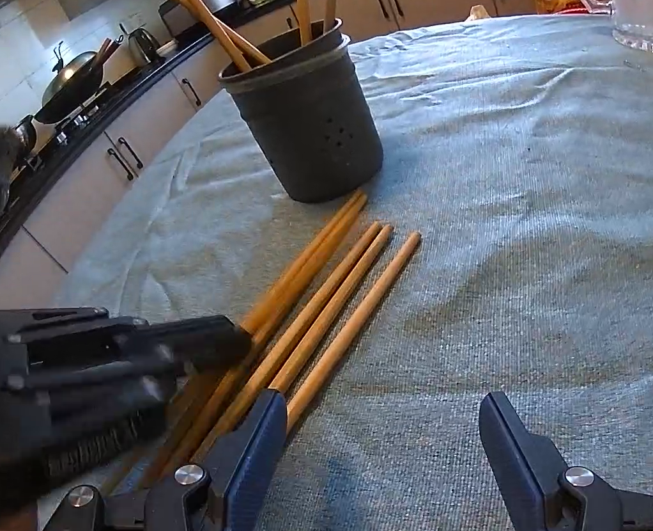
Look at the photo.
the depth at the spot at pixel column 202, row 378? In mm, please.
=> 184mm
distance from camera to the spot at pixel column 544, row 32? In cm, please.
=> 33.8cm
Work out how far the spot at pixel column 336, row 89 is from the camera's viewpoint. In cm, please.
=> 20.8cm
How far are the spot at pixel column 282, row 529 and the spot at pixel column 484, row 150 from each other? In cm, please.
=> 23.5cm
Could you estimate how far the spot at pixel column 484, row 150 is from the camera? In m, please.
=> 0.228m
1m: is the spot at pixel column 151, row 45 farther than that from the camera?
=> Yes
